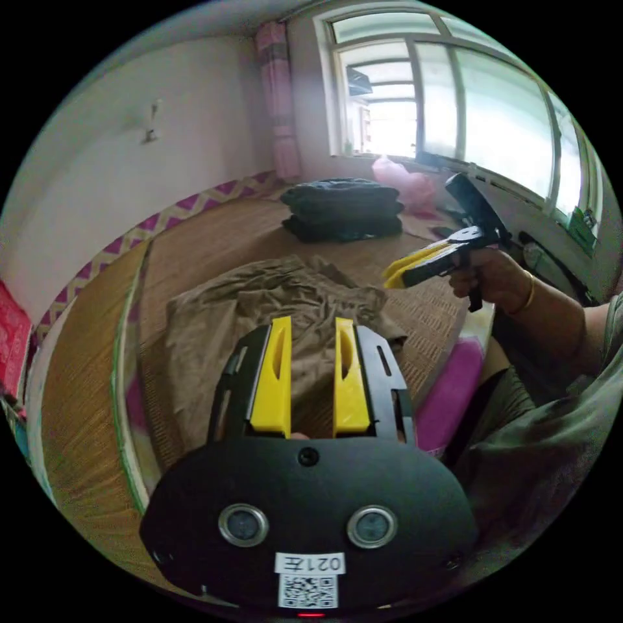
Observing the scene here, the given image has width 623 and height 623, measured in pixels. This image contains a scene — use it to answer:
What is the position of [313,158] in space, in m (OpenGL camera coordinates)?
(-0.024, 1.746, -1.588)

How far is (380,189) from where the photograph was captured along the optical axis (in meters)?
0.619

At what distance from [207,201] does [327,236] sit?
1.874 m

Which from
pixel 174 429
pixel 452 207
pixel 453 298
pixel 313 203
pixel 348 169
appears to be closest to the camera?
pixel 174 429

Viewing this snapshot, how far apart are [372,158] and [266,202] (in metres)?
1.057

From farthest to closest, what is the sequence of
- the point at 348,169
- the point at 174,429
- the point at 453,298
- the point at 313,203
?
the point at 348,169 > the point at 313,203 > the point at 453,298 > the point at 174,429

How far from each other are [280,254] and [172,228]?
1.629 metres

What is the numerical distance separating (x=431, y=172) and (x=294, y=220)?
44.10 inches

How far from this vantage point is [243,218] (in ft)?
3.600

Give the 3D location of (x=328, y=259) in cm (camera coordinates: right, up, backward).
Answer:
(4.2, 19.9, -62.6)

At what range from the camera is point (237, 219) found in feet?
3.674

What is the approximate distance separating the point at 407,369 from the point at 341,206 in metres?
0.625

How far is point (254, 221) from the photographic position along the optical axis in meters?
1.015

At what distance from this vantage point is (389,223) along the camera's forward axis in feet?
2.330

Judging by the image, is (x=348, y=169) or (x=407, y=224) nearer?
(x=407, y=224)

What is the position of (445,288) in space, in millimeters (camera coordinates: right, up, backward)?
(413, 90, -496)

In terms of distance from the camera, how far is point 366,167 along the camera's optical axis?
1.350 metres

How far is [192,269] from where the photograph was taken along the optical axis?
691 mm

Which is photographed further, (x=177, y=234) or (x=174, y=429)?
(x=177, y=234)

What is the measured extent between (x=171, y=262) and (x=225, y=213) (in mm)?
784

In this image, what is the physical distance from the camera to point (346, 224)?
0.683 m

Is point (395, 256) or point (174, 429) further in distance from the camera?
point (395, 256)

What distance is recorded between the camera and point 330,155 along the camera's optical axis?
1460 millimetres
